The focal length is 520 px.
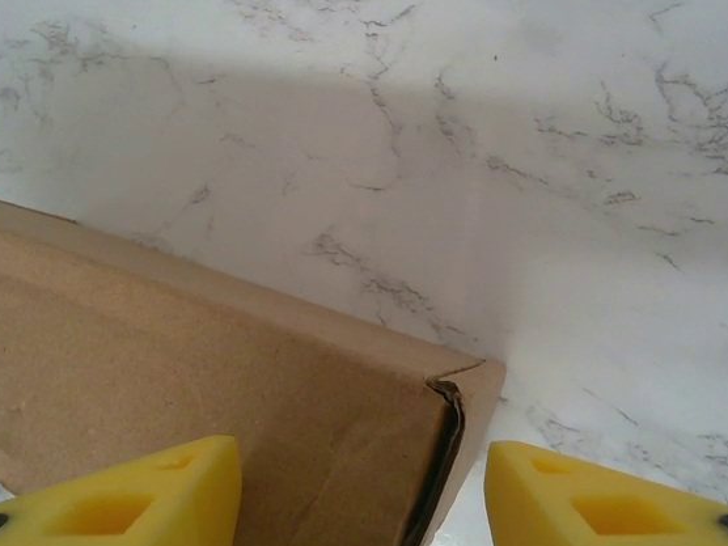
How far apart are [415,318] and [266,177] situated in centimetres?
11.7

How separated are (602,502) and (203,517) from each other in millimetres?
56

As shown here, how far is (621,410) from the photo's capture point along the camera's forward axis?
0.22 m

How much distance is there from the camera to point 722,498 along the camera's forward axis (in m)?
0.21

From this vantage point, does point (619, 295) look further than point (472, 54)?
No

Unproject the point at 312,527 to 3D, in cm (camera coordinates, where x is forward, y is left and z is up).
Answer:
(9.3, 0.9, -4.6)

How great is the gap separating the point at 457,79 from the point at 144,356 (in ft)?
0.70

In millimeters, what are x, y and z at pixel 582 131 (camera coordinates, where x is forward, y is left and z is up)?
(241, -102, 66)

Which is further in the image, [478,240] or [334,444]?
[478,240]

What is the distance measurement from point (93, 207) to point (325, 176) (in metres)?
0.16

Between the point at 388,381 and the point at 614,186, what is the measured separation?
188mm

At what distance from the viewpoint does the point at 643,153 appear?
9.11 inches

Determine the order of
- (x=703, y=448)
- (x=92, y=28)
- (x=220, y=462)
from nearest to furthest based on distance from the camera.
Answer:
(x=220, y=462)
(x=703, y=448)
(x=92, y=28)

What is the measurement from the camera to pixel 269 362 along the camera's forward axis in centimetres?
10.2

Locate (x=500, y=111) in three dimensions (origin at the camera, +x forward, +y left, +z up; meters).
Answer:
(0.254, -0.068, 0.080)

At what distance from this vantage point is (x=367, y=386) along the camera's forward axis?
94mm

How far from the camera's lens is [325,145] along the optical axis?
0.924 ft

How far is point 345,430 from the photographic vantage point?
0.09 metres

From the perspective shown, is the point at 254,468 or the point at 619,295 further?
the point at 619,295

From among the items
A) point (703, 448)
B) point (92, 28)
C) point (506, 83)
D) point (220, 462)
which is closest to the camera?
point (220, 462)

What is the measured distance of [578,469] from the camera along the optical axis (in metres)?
0.08

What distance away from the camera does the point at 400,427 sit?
0.300 feet

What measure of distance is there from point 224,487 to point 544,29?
0.833ft
